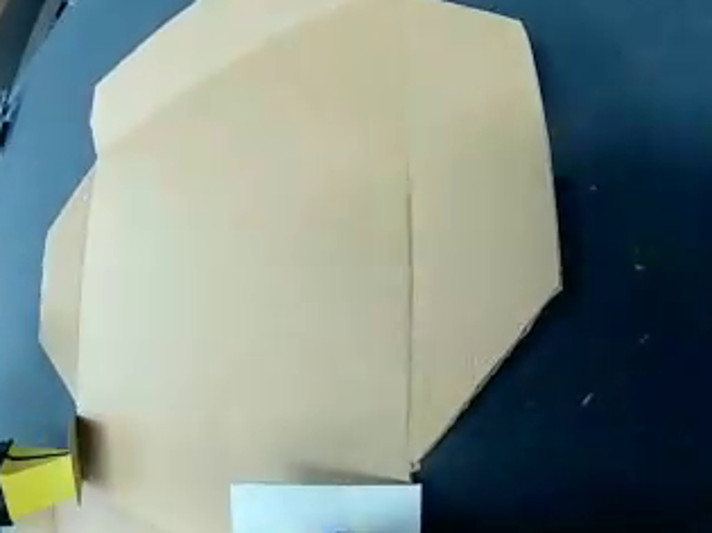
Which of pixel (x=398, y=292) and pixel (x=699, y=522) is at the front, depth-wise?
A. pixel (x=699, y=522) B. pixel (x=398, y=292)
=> A
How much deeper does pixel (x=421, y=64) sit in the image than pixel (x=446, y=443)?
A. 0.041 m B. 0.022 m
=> B
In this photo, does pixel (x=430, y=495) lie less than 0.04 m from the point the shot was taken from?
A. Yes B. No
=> B
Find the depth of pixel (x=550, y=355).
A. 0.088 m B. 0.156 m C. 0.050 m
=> A
